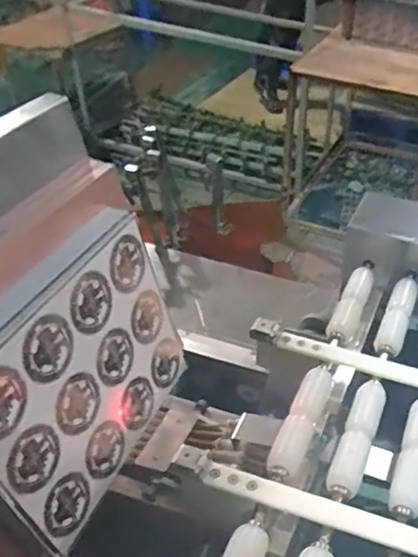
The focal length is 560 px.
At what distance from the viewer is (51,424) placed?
0.773m

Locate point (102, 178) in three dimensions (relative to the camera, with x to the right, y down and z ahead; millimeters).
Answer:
(-153, -144, 926)

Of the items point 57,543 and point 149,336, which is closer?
point 57,543

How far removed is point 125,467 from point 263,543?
335mm

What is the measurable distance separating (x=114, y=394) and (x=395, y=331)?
0.454 meters

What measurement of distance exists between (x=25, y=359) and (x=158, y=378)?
0.303 meters

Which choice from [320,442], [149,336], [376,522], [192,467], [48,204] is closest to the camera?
[376,522]

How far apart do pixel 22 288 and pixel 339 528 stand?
488mm

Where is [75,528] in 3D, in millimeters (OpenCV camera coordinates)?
(-188, 361, 810)

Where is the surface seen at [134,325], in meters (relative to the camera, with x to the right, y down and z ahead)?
(-0.113, 0.081, 0.929)

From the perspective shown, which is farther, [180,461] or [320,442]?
[320,442]

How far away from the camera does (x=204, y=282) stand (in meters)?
1.260

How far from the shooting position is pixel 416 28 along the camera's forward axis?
6.886ft

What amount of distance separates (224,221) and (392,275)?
2.066 ft

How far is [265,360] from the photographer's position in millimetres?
876

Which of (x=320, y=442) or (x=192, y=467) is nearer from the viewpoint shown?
(x=192, y=467)

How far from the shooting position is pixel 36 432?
74.9 centimetres

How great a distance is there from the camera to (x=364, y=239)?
98.5cm

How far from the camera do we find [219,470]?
2.187 ft

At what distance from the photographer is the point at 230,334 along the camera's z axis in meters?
1.176

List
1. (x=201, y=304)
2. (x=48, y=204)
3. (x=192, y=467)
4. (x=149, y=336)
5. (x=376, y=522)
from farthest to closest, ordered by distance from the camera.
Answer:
(x=201, y=304), (x=149, y=336), (x=48, y=204), (x=192, y=467), (x=376, y=522)

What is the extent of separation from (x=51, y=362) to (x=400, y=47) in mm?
1909

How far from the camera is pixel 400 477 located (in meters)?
0.648
